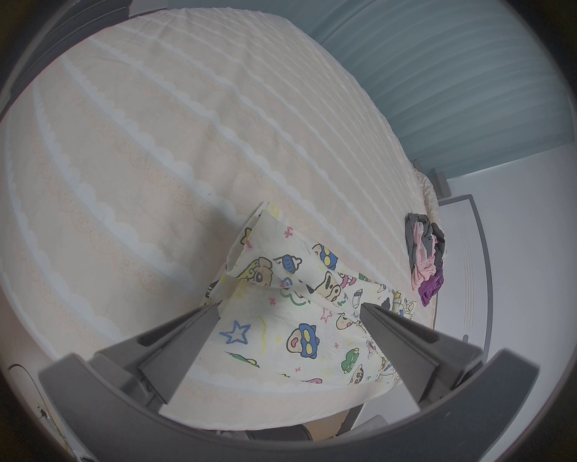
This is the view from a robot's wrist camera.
point (194, 228) distance to camera: 13.1 centimetres
point (277, 360) distance to camera: 13.0 centimetres
point (320, 206) distance to camera: 23.6 centimetres
point (315, 273) distance to camera: 15.1 centimetres
